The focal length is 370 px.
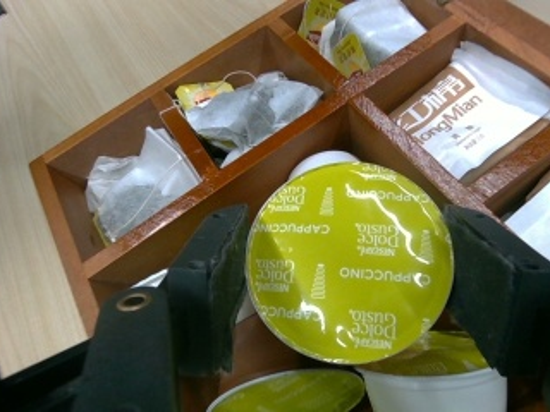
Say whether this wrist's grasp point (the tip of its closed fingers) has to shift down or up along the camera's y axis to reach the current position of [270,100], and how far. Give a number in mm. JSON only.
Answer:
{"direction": "up", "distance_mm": 55}

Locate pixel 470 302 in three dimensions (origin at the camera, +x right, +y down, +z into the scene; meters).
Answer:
(0.042, 0.021, 0.076)

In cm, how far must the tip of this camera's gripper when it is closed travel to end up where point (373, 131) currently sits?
5.0

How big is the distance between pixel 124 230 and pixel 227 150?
0.182ft

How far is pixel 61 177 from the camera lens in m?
0.18

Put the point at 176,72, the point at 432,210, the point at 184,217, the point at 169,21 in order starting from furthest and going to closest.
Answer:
the point at 169,21, the point at 176,72, the point at 184,217, the point at 432,210

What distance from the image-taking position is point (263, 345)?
0.400 feet

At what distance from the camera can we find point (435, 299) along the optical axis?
7.5 centimetres

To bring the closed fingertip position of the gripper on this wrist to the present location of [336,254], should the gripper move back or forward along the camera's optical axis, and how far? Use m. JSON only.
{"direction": "back", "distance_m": 0.031}

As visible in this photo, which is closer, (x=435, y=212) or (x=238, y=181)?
(x=435, y=212)

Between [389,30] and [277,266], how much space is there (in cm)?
13.3

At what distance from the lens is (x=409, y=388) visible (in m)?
0.10

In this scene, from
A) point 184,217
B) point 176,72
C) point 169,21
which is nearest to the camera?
point 184,217

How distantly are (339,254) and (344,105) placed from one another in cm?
8.4

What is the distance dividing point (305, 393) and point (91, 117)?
0.22 metres

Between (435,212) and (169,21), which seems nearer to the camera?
(435,212)

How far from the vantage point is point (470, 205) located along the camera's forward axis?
0.381ft

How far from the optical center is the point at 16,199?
0.24 m

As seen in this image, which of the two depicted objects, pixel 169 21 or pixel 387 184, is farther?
pixel 169 21

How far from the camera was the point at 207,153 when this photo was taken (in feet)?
0.50

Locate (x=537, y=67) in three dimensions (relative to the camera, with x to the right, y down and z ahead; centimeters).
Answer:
(9.8, -5.2, 13.0)

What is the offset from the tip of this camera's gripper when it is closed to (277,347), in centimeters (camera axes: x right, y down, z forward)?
(-1.8, 3.7, 0.9)

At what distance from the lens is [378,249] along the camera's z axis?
0.257 ft

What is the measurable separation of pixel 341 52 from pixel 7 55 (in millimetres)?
267

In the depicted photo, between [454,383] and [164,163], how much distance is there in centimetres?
13.7

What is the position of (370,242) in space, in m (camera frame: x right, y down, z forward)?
(0.021, 0.008, 0.079)

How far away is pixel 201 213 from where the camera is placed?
0.15 m
